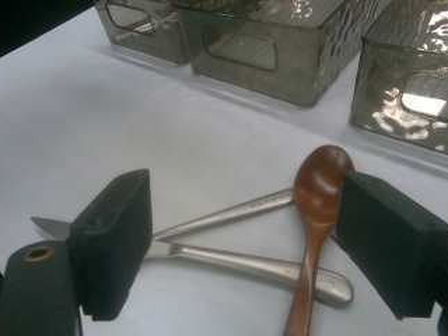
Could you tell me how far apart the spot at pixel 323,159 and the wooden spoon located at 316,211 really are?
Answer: 3.9 centimeters
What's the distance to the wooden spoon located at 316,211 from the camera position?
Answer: 20.0 centimeters
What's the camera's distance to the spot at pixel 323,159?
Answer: 21.7 centimeters
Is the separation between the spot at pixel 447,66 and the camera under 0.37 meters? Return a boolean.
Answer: true
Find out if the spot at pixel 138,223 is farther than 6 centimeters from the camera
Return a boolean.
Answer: true
